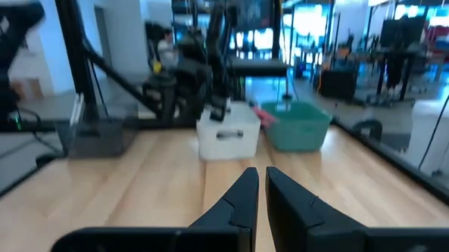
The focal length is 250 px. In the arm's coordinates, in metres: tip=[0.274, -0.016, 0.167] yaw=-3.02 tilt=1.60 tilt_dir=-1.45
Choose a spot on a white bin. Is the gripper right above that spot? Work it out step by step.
White bin: at (228, 138)
Going straight down, the gripper lands: below the image
Gap right in the image: about -0.033 m
Gap up in the image: about 0.384 m
Image right, in the arm's axes = (cos(yaw), sin(yaw)) = (cos(-3.02), sin(-3.02)) = (-0.993, -0.121)
Image up, in the arm's axes = (-sin(yaw), cos(yaw)) = (0.121, -0.993)
Move = gap right * image right + gap up * image up = -0.033 * (-0.993, -0.121) + 0.384 * (0.121, -0.993) = (0.079, -0.377) m
Goal = tip + move = (0.274, -0.016) + (0.079, -0.377) = (0.353, -0.393) m
Distance to move = sqrt(0.079^2 + (-0.377)^2) = 0.385 m
Lined up (within 0.02 m)? 0.385 >= 0.02, so no
